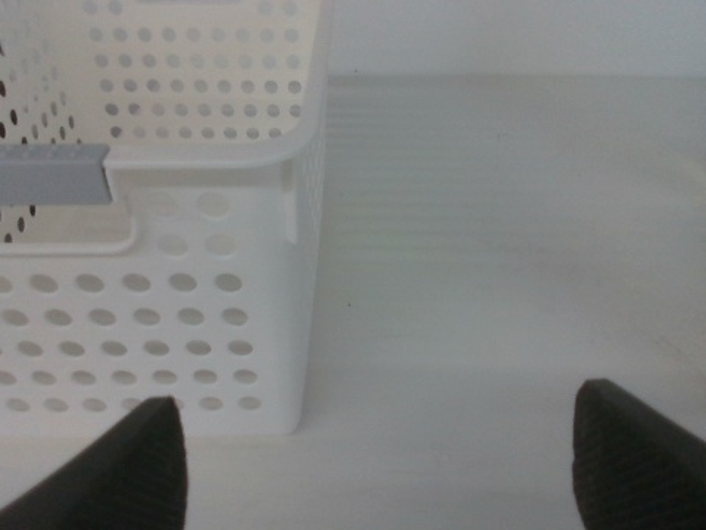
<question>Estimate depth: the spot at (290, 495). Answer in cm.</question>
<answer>Approximately 26 centimetres</answer>
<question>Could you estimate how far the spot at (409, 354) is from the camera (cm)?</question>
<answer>Approximately 33 centimetres</answer>
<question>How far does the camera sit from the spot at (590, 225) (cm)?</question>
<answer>Approximately 41 centimetres</answer>
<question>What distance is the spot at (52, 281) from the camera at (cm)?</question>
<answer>Approximately 23 centimetres</answer>
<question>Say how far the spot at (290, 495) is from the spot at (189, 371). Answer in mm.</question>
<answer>Approximately 63 millimetres</answer>
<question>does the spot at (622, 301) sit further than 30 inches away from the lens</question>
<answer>No</answer>
